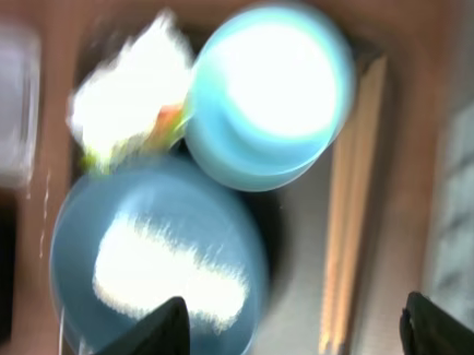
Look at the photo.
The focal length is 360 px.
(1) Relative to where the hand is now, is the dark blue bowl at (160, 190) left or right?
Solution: The answer is left.
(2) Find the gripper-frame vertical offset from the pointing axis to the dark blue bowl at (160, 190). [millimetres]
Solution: Go 63 millimetres down.
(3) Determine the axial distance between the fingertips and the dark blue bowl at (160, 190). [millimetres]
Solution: Something like 231 millimetres.
